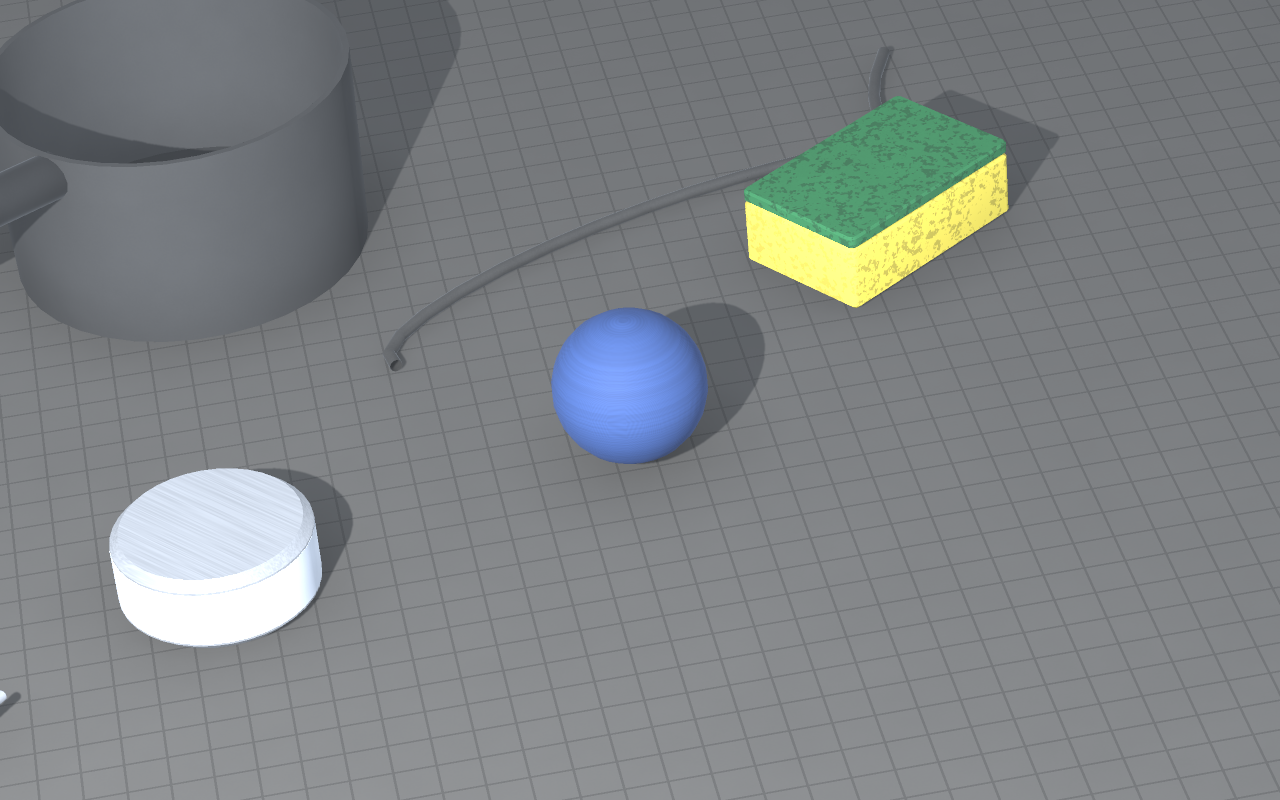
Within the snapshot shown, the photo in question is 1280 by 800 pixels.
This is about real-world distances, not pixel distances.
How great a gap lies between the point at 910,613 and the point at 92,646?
33.6 centimetres

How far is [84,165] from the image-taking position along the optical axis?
1.876 meters

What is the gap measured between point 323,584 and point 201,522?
5.8 cm

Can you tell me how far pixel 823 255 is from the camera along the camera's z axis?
6.231 ft

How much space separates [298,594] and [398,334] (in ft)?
0.657

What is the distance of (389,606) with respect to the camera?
68.94 inches

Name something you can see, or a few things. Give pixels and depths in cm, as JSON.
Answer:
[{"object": "ball", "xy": [629, 385], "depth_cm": 177.6}]

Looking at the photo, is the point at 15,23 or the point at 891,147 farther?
the point at 15,23

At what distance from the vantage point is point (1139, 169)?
1.979m

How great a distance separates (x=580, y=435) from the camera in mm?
1794

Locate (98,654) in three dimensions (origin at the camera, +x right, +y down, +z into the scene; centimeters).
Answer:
(-22.2, 10.4, 174.1)

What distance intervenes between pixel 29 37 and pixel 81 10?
3.1 cm

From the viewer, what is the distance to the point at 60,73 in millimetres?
2006

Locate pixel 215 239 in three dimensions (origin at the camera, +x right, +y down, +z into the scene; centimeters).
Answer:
(-19.0, -7.2, 189.8)

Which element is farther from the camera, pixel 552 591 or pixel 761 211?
pixel 761 211

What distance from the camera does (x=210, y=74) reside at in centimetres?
203.5

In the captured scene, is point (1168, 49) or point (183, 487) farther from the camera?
point (1168, 49)

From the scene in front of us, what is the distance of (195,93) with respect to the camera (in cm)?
204.1
